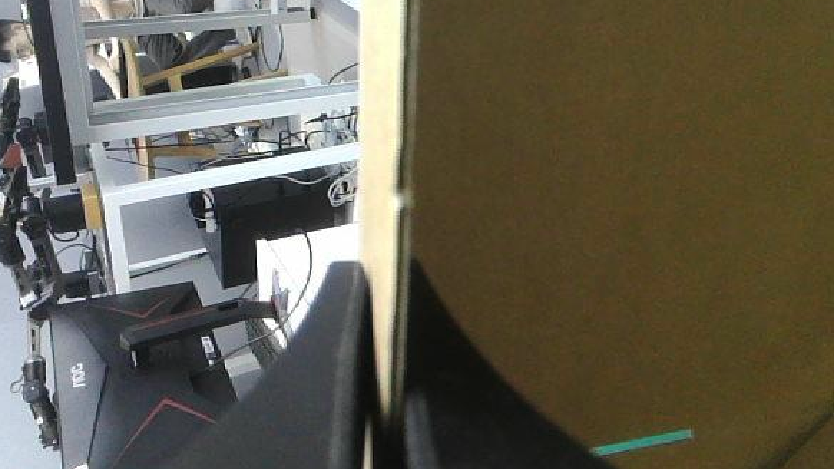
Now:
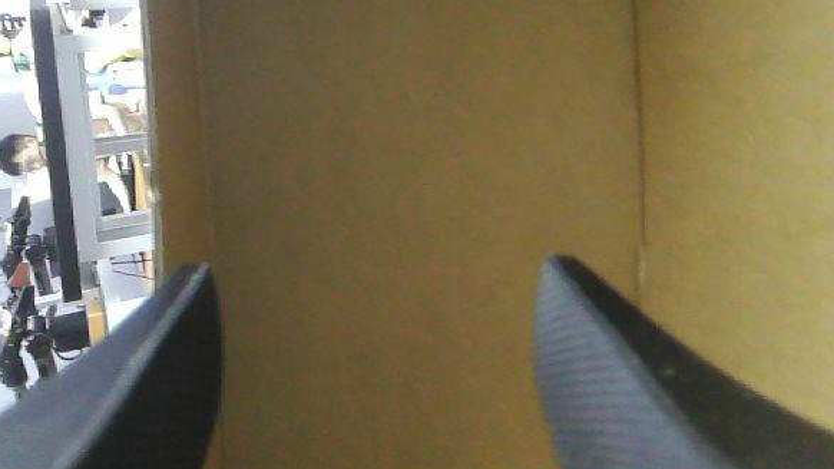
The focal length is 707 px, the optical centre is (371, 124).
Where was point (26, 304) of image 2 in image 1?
[19, 185]
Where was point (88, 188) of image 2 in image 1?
[78, 73]
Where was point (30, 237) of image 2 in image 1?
[21, 120]
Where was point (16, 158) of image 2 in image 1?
[5, 46]
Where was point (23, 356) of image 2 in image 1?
[19, 236]
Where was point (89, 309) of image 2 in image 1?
[84, 192]
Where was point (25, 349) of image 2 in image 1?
[20, 229]
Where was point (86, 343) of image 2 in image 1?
[83, 225]
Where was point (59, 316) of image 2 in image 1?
[53, 198]
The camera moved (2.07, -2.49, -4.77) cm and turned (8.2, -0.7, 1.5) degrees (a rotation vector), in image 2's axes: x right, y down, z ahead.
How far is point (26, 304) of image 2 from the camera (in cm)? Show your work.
Match in image 1: (19, 185)
Lens distortion: small
With the camera's turn undone = (19, 185) rotated by (-8.2, 0.7, -1.5) degrees = (25, 298)
Disparity in y = 298 − 304 = -6 px, too small to triangulate
Depth ≈ 173.3 cm
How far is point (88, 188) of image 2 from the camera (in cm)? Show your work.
Match in image 1: (78, 73)
Lens distortion: small
With the camera's turn undone = (78, 73) rotated by (-8.2, 0.7, -1.5) degrees = (88, 182)
Disparity in y = 182 − 188 = -6 px, too small to triangulate
Depth ≈ 168.9 cm
